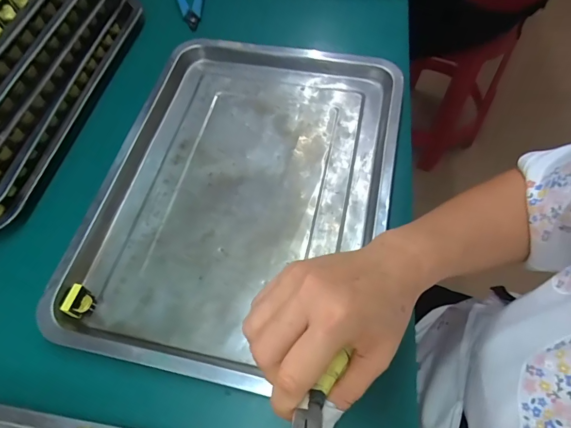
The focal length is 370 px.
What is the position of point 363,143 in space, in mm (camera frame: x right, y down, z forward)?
(88, -80, 420)

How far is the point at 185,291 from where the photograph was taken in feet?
1.137

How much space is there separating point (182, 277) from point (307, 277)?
0.174 metres

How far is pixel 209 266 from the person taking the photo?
35.8cm

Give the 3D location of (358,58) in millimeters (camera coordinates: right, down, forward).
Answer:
(91, -192, 462)

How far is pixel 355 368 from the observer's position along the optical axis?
0.716 feet

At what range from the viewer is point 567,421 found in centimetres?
20.2

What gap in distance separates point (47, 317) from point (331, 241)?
0.259 metres

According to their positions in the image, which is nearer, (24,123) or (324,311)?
(324,311)

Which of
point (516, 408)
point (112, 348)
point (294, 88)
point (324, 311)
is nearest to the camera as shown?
point (324, 311)

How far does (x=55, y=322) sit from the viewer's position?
0.320 metres

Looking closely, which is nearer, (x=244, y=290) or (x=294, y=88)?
(x=244, y=290)

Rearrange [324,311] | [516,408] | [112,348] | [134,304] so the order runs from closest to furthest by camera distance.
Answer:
[324,311] → [516,408] → [112,348] → [134,304]

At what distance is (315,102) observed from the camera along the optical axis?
1.491 feet

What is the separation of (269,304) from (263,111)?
28.9cm

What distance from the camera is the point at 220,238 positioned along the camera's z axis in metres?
0.372

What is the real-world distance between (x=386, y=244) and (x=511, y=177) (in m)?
0.158

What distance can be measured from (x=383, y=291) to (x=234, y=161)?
254mm

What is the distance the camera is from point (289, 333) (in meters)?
0.211

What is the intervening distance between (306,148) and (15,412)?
349mm

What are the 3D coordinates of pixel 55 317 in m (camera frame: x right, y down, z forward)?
(-0.199, 0.090, 0.323)

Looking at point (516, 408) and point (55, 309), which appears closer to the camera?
point (516, 408)

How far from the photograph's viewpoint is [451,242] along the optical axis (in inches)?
10.88
